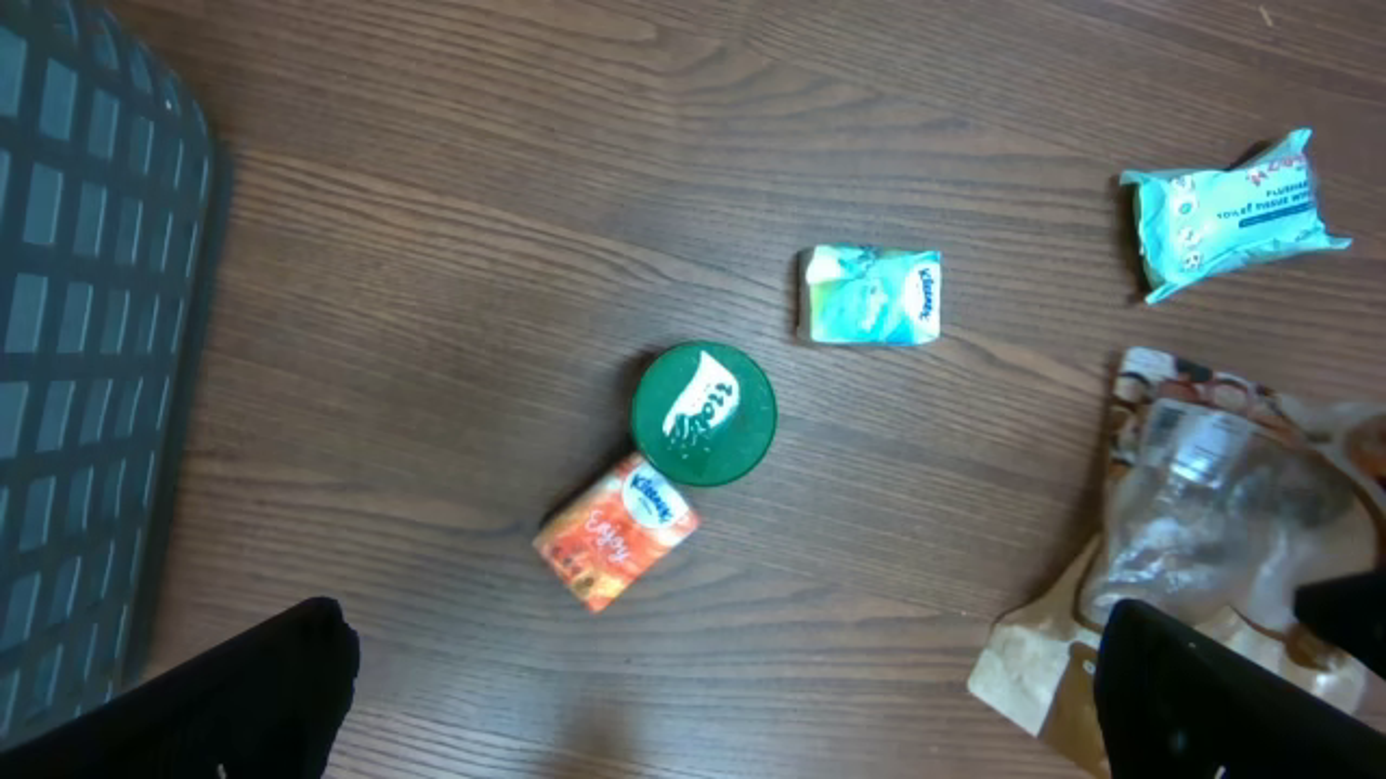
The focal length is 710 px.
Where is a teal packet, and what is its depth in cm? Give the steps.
Pixel: (1224, 219)
Opposite edges: (1139, 237), (1316, 186)
Apparent span = sqrt((1316 - 1139)^2 + (237 - 186)^2) = 184 px
True span: about 9.8 cm
Depth = focal length * true span / apparent span = 710 * 9.8 / 184 = 37.8 cm
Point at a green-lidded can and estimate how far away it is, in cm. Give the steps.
Pixel: (704, 414)
Opposite edges: (633, 414), (776, 414)
Apparent span = 776 - 633 = 143 px
True span: about 6.3 cm
Depth = focal length * true span / apparent span = 710 * 6.3 / 143 = 31.3 cm
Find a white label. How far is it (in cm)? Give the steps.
Pixel: (652, 498)
Opposite edges: (628, 477), (672, 522)
Apparent span = sqrt((672 - 628)^2 + (522 - 477)^2) = 63 px
True span: about 3.3 cm
Depth = focal length * true span / apparent span = 710 * 3.3 / 63 = 37.2 cm
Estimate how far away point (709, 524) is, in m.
0.396
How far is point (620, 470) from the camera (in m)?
0.366
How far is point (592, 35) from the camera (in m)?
0.383
